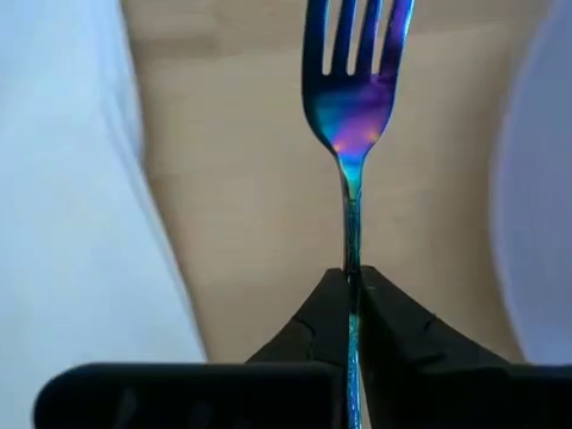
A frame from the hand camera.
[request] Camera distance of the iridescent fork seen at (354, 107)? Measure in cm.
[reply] 9.8 cm
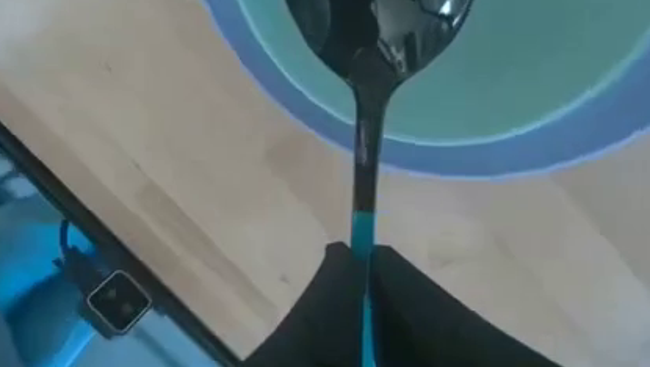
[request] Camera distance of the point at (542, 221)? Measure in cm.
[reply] 29.2 cm
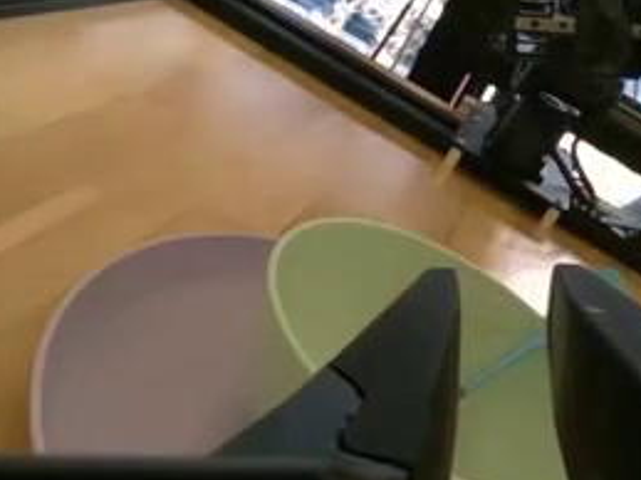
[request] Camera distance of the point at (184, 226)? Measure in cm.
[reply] 46.3 cm
